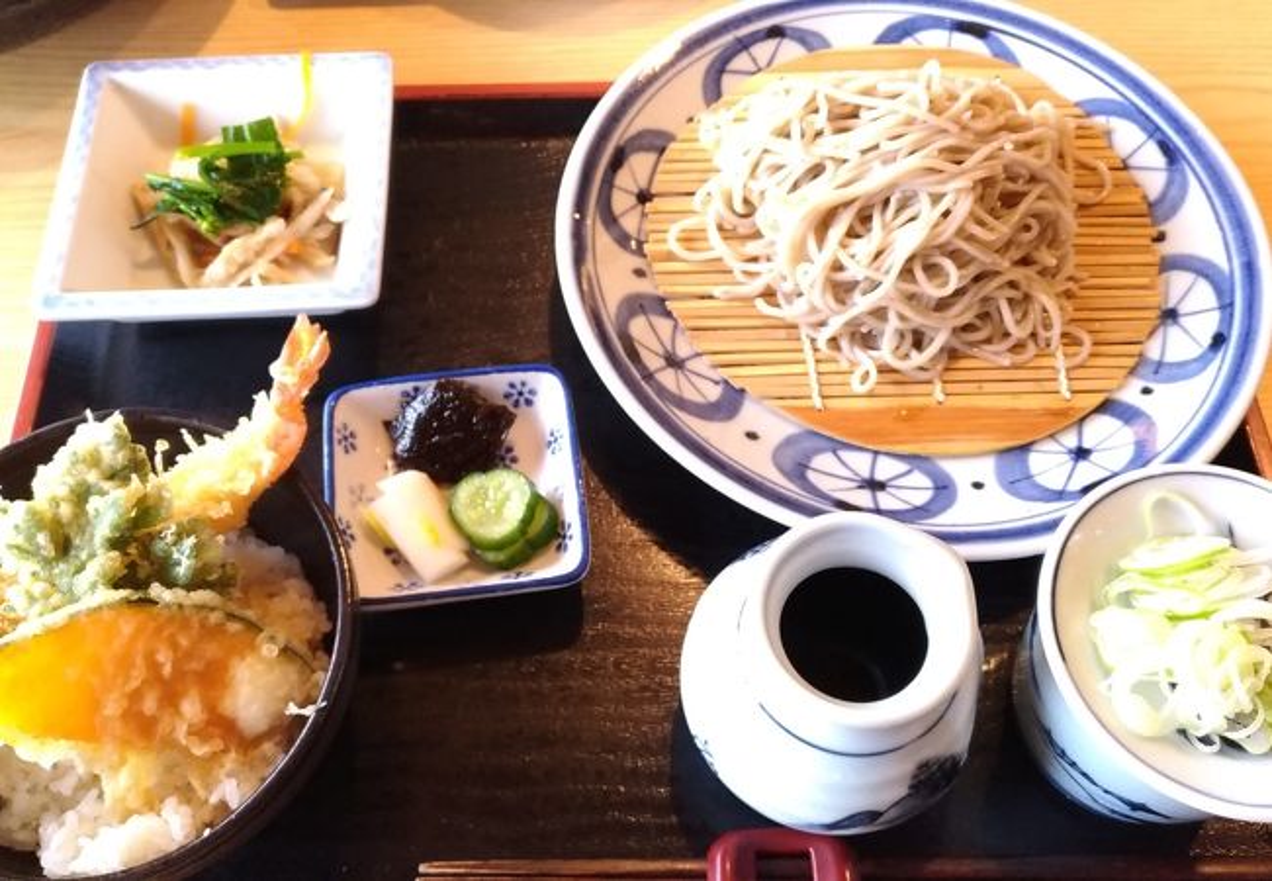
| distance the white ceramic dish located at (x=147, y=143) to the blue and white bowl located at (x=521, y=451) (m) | 0.188 |
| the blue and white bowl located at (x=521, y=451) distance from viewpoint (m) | 0.540 |
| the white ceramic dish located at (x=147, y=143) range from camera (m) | 0.601 |
